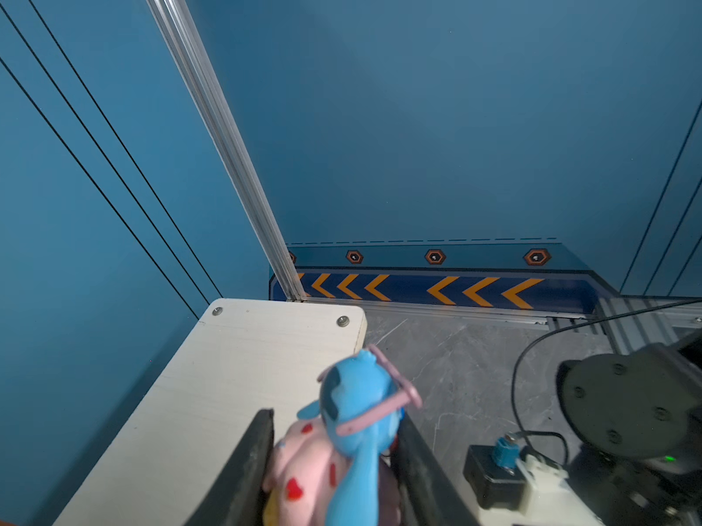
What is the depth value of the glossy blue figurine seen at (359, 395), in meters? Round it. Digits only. 0.08
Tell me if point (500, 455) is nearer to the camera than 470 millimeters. yes
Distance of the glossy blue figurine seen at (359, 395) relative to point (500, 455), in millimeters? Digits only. 216
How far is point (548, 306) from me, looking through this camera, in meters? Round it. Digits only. 0.70
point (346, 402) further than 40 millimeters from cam yes
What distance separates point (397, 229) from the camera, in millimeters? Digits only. 676
